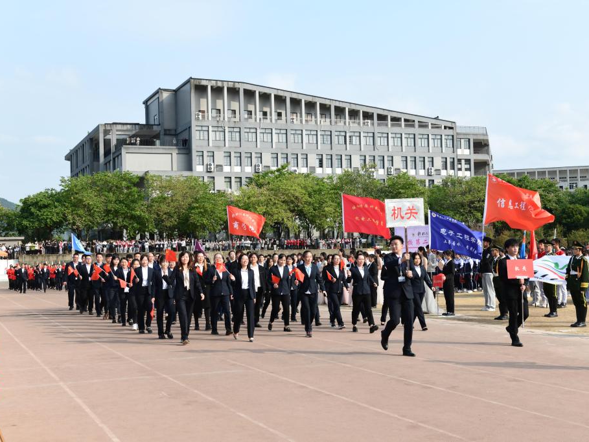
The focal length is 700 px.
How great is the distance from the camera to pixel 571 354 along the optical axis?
11.0 m

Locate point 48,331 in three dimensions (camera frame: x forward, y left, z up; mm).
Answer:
(16899, 5905, -2657)

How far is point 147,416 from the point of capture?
729 centimetres

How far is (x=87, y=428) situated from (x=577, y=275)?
11.4m

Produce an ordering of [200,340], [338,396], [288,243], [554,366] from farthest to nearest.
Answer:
[288,243] > [200,340] > [554,366] > [338,396]

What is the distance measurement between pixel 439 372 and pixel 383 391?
1.62 m

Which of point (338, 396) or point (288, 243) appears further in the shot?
point (288, 243)

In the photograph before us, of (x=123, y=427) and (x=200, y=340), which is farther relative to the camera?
(x=200, y=340)

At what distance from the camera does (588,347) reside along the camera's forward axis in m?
11.8

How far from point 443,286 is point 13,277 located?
36547 millimetres

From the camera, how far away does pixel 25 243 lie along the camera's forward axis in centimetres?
7706

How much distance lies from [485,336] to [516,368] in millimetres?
4039

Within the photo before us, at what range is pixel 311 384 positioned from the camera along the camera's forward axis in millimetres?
8888

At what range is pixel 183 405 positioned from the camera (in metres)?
7.78

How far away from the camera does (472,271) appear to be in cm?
2859

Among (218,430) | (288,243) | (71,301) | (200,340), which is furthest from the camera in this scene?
(288,243)

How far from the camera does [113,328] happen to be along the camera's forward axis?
17.5 metres

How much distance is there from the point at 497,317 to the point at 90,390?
11074mm

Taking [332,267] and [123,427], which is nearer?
[123,427]

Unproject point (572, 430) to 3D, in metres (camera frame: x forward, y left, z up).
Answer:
(6.43, -2.57, -1.93)

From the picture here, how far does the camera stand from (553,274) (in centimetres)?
1699

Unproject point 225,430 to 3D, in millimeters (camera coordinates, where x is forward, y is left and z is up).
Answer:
(6651, 658, -1985)

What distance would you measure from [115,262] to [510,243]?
11176 mm
